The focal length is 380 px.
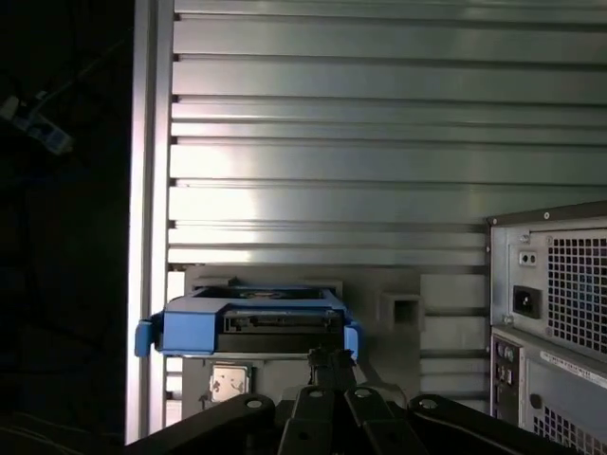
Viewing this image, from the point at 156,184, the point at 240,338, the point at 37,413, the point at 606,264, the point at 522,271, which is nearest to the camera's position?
the point at 240,338

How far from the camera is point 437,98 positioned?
0.353 m

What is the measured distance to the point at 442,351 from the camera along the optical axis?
1.141ft

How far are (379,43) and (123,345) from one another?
1.117m

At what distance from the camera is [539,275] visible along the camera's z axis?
0.295m

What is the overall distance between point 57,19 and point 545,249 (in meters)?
1.420

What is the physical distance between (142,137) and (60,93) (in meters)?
1.031

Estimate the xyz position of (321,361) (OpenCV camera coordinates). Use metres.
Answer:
(0.008, 0.053, 0.153)

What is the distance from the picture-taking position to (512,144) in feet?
1.162

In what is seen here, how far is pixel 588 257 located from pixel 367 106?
21.4 cm

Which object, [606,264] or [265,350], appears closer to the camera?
[265,350]

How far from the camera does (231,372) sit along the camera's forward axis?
0.322 metres

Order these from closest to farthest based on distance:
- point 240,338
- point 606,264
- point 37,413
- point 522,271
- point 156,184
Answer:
point 240,338, point 606,264, point 522,271, point 156,184, point 37,413

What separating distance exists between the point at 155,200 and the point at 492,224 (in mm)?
309

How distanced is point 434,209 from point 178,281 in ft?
0.807

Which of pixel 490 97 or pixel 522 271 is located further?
pixel 490 97

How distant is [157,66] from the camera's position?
346 millimetres

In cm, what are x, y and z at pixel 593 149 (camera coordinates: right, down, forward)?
(27.9, -8.0, 35.7)

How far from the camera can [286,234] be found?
0.346 metres

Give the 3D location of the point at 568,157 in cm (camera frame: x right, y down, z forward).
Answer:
(25.4, -7.1, 35.6)

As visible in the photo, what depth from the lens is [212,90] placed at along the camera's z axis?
0.347 metres

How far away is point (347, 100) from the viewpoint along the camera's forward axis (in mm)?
350
